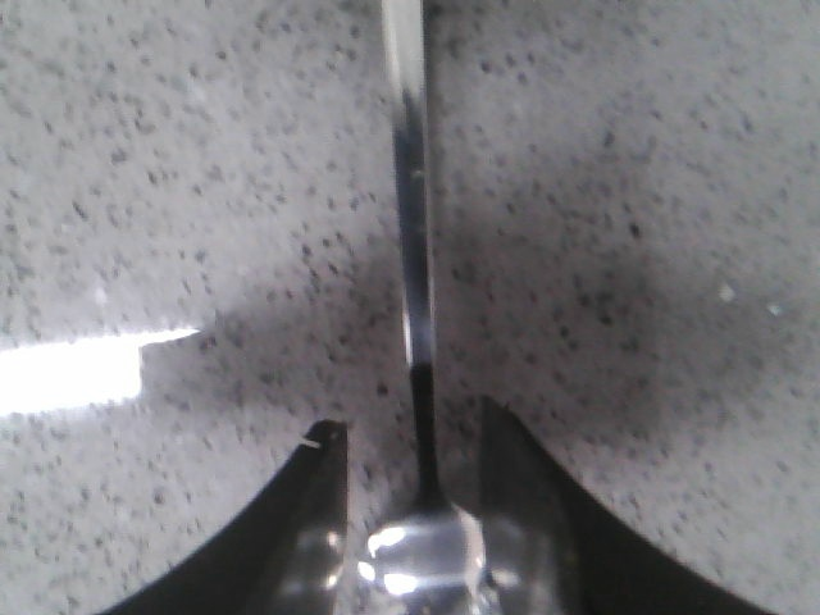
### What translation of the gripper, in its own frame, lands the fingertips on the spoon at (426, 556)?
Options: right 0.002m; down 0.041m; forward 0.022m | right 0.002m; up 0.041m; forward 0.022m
right 0.002m; down 0.041m; forward 0.022m

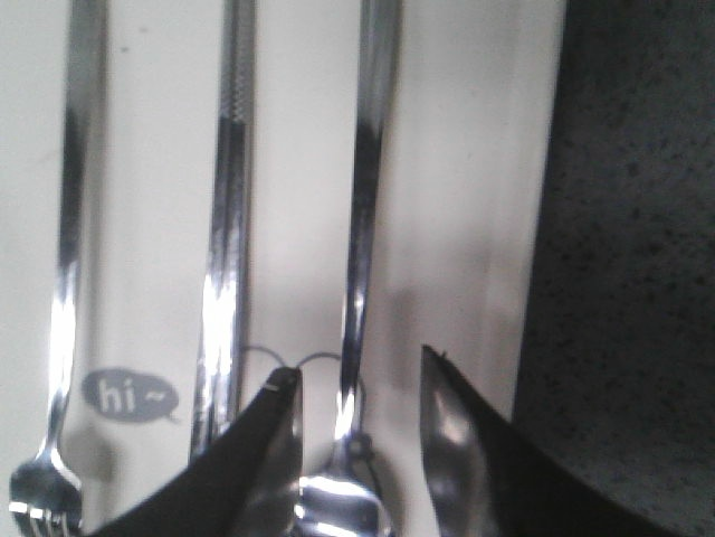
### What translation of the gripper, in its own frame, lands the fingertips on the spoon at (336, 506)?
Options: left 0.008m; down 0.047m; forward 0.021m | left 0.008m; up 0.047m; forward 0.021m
left 0.008m; down 0.047m; forward 0.021m

